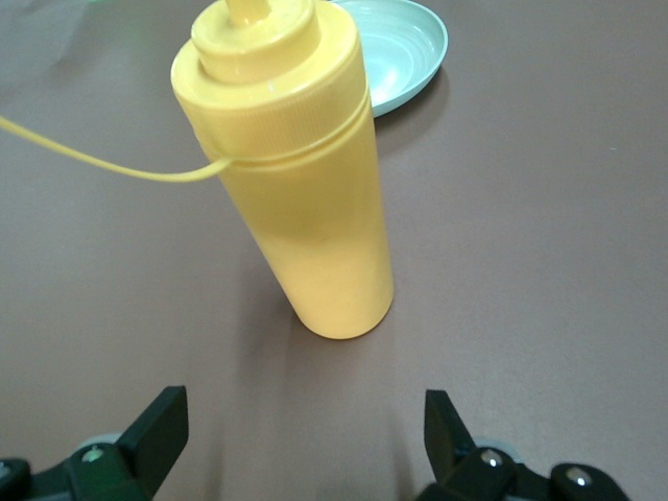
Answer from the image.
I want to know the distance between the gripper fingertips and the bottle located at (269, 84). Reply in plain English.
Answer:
The bottle located at (269, 84) lies roughly 119 mm from the fingertips.
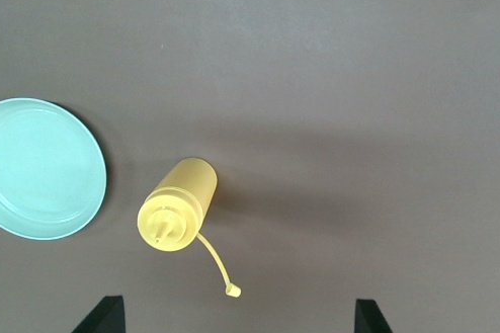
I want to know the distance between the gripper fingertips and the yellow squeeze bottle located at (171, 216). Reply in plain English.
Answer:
The yellow squeeze bottle located at (171, 216) lies roughly 237 mm from the fingertips.
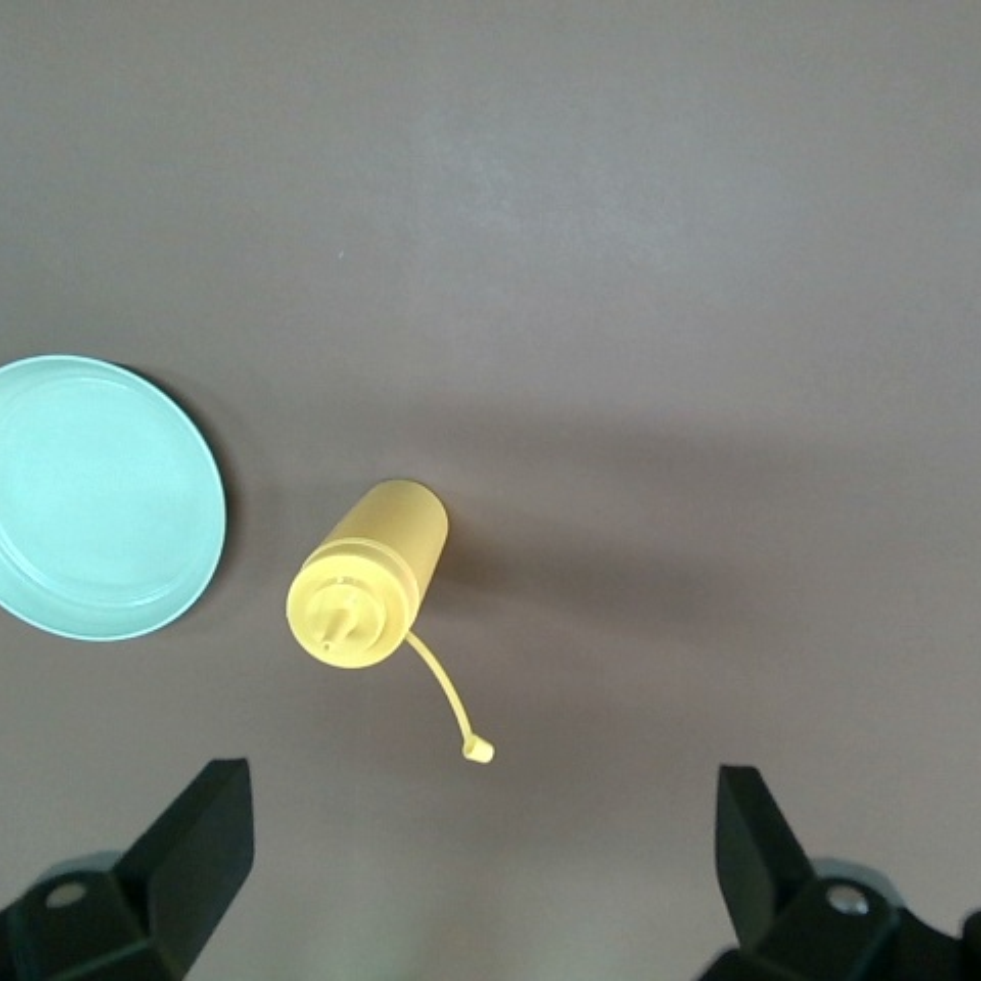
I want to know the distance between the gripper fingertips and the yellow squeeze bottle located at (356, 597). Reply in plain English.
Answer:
The yellow squeeze bottle located at (356, 597) lies roughly 234 mm from the fingertips.
